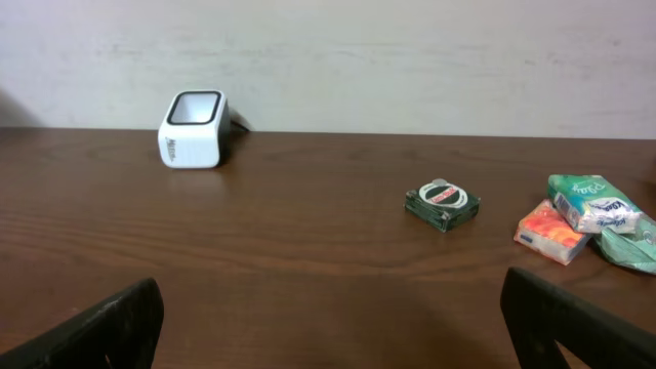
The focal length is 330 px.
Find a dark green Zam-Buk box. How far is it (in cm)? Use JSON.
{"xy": [441, 203], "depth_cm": 38.4}
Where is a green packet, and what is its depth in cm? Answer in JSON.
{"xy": [627, 249], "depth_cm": 31.6}
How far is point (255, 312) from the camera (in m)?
0.288
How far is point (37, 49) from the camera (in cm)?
58.4
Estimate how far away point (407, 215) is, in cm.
40.4
